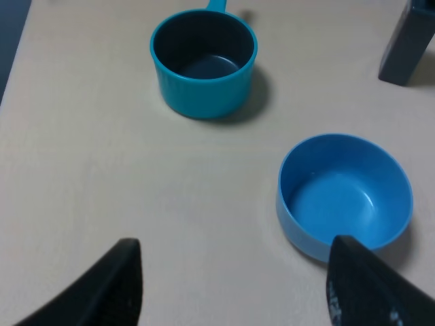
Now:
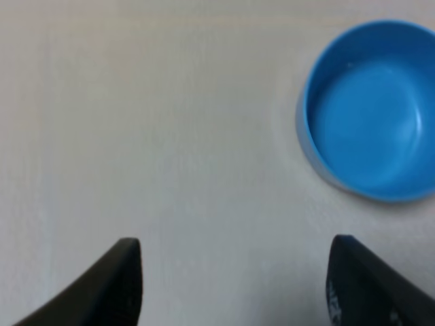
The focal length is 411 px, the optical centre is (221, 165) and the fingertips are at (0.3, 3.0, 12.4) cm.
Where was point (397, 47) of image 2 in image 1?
[344, 156]
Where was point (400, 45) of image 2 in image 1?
[346, 154]
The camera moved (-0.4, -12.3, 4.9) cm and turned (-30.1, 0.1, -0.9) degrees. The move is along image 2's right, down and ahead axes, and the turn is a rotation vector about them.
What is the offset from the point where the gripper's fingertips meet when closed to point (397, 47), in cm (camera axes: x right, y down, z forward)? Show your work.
In image 1: (344, 156)
Lens distortion: small
Corrected for the turn = (344, 156) rotated by (30.1, -0.1, 0.9) degrees = (366, -83)
Shift in y = -83 − 47 = -130 px
Pixels from centre = -83 − 165 = -248 px
Depth = (focal length × move down − pixels from centre × move ahead) ÷ shift = (411 × (-12.3) − (-248) × 4.9) ÷ (-130) = (-5055.3 − (-1215.2)) ÷ (-130) = -3840.1 ÷ (-130) = 29.5 cm
Right of the camera = (x − centre x) × depth ÷ focal length = (397 − 221) × 29.5 ÷ 411 = 12.6 cm
Down from the camera = (y − centre y) × depth ÷ focal length = (47 − 165) × 29.5 ÷ 411 = -8.5 cm
Offset = (right, down, depth) − fingertips = (12.6, -8.5, 29.5) − (0.3, 3.0, 12.4) = (12.3, -11.5, 17.1) cm
Is that point where the fingertips would close? no
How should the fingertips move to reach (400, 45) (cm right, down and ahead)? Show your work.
In image 1: (346, 154)
Lens distortion: small
Corrected for the turn = (346, 154) rotated by (30.1, -0.1, 0.9) degrees = (369, -86)
Shift in y = -86 − 45 = -131 px
Pixels from centre = -86 − 165 = -251 px
Depth = (focal length × move down − pixels from centre × move ahead) ÷ shift = (411 × (-12.3) − (-251) × 4.9) ÷ (-131) = (-5055.3 − (-1229.9)) ÷ (-131) = -3825.4 ÷ (-131) = 29.2 cm
Right of the camera ≈ 12.6 cm
Down from the camera ≈ -8.4 cm
Offset = (right, down, depth) − fingertips = (12.6, -8.4, 29.2) − (0.3, 3.0, 12.4) = (12.3, -11.4, 16.8) cm
Is that point where the fingertips would close? no
